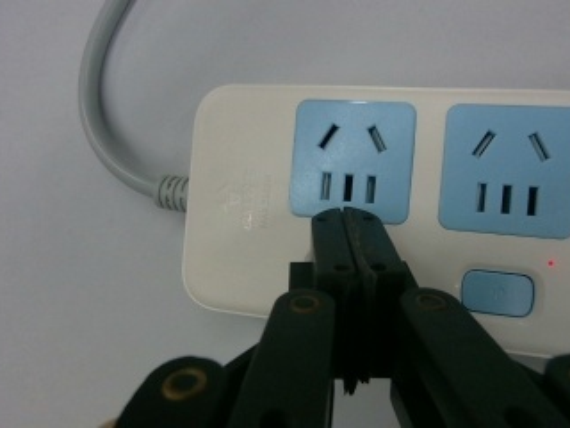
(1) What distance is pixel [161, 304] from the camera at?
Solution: around 15.8 centimetres
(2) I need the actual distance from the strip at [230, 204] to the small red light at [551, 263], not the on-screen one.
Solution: around 9.0 centimetres
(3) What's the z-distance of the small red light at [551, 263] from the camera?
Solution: around 9.5 centimetres
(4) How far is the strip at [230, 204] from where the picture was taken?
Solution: around 11.9 centimetres
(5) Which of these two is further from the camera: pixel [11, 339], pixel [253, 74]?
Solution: pixel [11, 339]
